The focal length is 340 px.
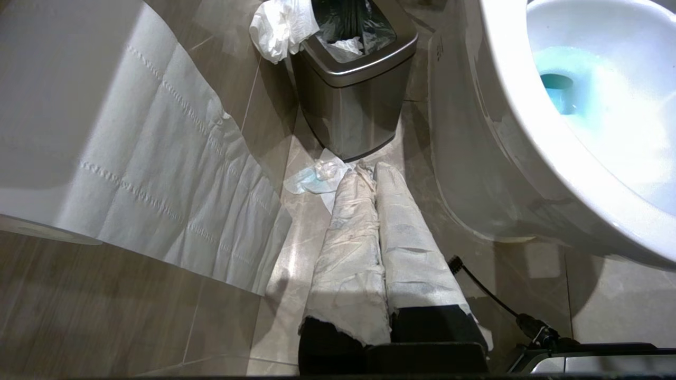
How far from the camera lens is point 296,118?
2.850 ft

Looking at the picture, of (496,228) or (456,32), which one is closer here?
(456,32)

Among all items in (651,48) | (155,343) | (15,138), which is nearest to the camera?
(15,138)

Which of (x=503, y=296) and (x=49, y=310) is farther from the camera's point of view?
(x=503, y=296)

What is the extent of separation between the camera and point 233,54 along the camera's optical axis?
0.475 meters

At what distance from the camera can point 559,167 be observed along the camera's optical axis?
33.1 cm

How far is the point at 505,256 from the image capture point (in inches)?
28.07

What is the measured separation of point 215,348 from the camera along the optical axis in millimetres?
505

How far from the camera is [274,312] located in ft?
2.265

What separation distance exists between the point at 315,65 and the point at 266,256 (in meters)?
0.337

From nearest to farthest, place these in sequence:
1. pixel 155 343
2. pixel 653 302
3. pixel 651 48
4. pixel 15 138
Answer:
pixel 15 138 < pixel 155 343 < pixel 651 48 < pixel 653 302

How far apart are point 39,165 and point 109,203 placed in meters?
0.027

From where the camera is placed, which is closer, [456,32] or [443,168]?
[456,32]

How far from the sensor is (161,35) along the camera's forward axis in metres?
0.160

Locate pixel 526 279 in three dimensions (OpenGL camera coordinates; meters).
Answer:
(0.378, -0.169, -0.692)

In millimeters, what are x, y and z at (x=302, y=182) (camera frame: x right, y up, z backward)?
(-90, 33, -800)

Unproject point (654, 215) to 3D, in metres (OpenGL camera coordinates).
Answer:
(0.288, -0.017, -0.312)

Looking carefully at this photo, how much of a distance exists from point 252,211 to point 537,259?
0.644 m

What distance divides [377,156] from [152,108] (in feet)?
2.253

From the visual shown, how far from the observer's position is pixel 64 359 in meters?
0.241

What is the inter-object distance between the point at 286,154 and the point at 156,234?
659 mm

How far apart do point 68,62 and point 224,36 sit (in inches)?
14.03

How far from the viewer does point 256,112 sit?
587 mm
